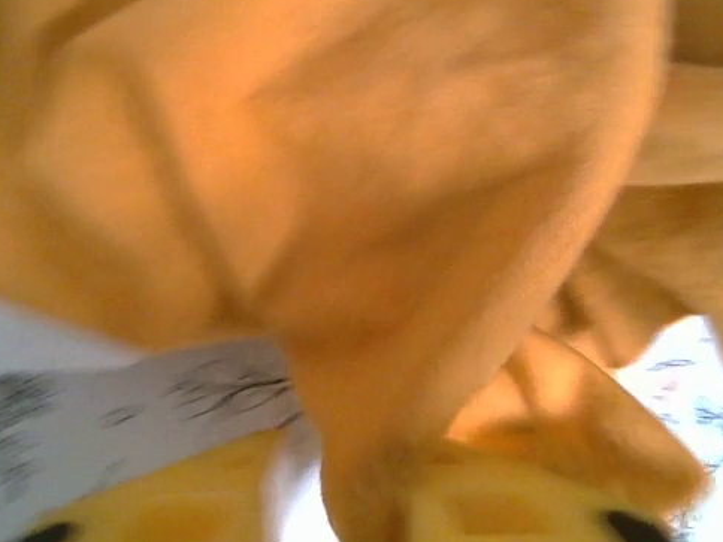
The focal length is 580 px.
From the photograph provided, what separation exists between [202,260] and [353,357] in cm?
2.9

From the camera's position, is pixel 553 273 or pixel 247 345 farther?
pixel 247 345

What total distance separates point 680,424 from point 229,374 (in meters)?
0.121

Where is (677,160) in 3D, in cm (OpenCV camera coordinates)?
(5.7, -2.0, 10.7)

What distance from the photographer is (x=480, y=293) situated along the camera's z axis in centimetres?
8.6

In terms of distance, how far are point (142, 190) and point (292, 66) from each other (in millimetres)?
32

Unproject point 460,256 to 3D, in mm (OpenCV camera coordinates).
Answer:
(15, -2, 91)

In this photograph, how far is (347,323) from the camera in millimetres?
94

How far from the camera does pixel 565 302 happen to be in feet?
0.432

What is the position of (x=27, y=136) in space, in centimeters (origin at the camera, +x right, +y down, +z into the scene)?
(-5.1, -2.1, 8.5)

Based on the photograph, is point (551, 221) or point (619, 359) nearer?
point (551, 221)

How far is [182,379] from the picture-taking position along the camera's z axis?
0.360 feet

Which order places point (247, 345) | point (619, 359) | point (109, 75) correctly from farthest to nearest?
point (619, 359) > point (247, 345) > point (109, 75)

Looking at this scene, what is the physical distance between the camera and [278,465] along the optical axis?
8.7 cm

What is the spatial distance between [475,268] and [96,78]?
65 mm

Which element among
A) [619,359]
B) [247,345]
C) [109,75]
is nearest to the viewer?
[109,75]

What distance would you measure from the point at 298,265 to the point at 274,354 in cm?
2.8

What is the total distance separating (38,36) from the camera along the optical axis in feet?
0.279

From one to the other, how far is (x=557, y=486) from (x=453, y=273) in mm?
32

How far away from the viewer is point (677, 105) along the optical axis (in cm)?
10.4

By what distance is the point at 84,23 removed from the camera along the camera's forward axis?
0.087m

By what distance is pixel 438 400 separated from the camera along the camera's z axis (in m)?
0.083

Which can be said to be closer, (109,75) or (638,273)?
(109,75)
